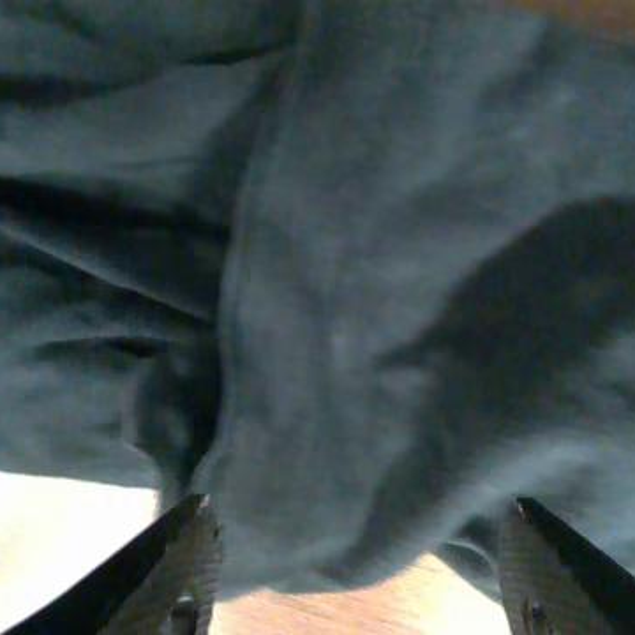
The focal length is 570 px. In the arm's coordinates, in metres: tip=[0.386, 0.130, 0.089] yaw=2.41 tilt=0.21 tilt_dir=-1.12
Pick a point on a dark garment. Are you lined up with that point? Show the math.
Dark garment: pixel (417, 256)
Spot straight below the gripper: (408, 358)
Gap right in the image ≈ 0.001 m
Gap up in the image ≈ 0.028 m
Image right, in the arm's axes = (cos(yaw), sin(yaw)) = (cos(2.41), sin(2.41)) = (-0.744, 0.668)
Image up, in the arm's axes = (-sin(yaw), cos(yaw)) = (-0.668, -0.744)
Move = gap right × image right + gap up × image up = 0.001 × (-0.744, 0.668) + 0.028 × (-0.668, -0.744) = (-0.019, -0.020) m
Goal = tip + move = (0.386, 0.130) + (-0.019, -0.020) = (0.367, 0.110) m
Length of the move = √((-0.019)² + (-0.020)²) = 0.028 m
Lined up (within 0.02 m)? 0.028 ≥ 0.02, so no
